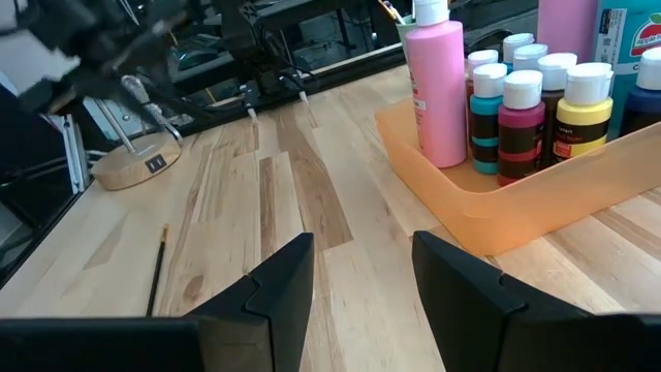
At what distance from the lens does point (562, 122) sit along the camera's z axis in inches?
10.01

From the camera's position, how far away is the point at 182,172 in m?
0.53

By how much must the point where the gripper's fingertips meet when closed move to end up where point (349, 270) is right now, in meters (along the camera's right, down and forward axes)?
(0.000, 0.050, 0.165)

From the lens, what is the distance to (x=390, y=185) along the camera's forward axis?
355 millimetres

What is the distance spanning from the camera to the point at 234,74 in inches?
38.27

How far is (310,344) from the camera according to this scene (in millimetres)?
229

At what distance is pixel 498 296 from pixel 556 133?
0.26 meters

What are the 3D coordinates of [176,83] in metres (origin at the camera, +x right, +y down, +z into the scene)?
(-0.445, -0.285, 0.917)

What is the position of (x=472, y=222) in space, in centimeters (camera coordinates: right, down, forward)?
(9.4, 2.5, 23.0)

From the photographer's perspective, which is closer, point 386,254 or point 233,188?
point 386,254

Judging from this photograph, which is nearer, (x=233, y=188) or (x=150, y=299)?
(x=150, y=299)

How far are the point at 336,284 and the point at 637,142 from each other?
23.3 cm

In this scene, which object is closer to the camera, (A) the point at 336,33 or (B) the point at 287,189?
(B) the point at 287,189

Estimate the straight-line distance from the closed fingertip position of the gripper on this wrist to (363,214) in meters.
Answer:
0.22

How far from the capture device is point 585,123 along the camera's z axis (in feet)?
0.80

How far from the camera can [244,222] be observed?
0.37 meters

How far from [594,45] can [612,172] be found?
0.13m

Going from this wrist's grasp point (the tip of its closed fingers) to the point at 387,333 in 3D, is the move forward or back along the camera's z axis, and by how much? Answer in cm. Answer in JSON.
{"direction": "forward", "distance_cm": 11.2}

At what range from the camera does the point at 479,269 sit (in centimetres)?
7.6

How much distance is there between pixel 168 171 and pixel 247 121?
17.6 cm

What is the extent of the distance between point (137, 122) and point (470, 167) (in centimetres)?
59.7

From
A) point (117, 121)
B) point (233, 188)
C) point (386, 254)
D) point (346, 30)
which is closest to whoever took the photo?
point (386, 254)

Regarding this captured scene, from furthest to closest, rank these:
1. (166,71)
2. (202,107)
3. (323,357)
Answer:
(202,107), (166,71), (323,357)

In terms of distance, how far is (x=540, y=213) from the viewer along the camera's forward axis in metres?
0.23

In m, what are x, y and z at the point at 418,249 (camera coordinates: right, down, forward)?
(0.024, 0.019, 0.099)

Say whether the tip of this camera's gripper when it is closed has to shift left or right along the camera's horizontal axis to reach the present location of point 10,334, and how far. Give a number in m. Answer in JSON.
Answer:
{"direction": "left", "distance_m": 0.044}

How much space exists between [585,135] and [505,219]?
0.10 meters
